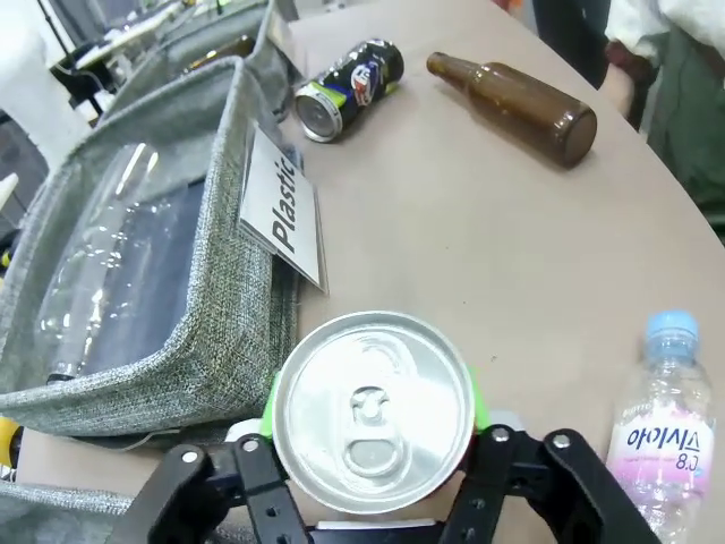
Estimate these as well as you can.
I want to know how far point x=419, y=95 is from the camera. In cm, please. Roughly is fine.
40
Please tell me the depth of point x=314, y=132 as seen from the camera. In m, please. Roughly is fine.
0.38
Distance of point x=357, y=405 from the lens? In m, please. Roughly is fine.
0.10
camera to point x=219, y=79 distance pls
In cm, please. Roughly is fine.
32
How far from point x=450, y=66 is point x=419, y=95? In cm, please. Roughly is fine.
5
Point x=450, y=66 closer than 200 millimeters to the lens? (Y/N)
N
